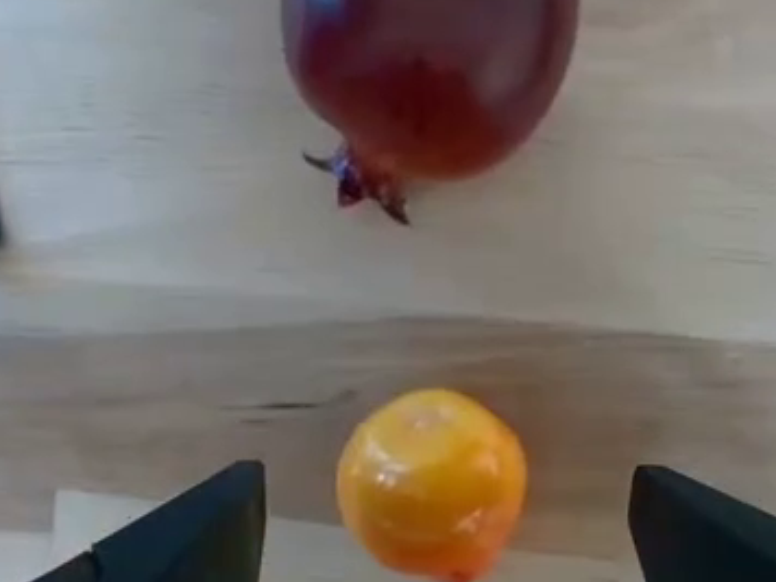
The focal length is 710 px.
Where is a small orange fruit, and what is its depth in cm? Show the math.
Position in the image: (432, 485)
Opposite edges: (396, 570), (511, 431)
Apparent span = sqrt((511 - 396)^2 + (570 - 431)^2) = 180 px
Real span: about 3.0 cm
Depth = focal length * real span / apparent span = 710 * 3.0 / 180 = 11.8 cm
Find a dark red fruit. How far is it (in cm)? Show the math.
Position in the image: (428, 66)
Opposite edges: (306, 100), (552, 100)
Apparent span = 552 - 306 = 246 px
Real span: about 3.8 cm
Depth = focal length * real span / apparent span = 710 * 3.8 / 246 = 11.0 cm
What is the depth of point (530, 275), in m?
0.137
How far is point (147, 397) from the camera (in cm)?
14.7
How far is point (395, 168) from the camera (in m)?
0.116
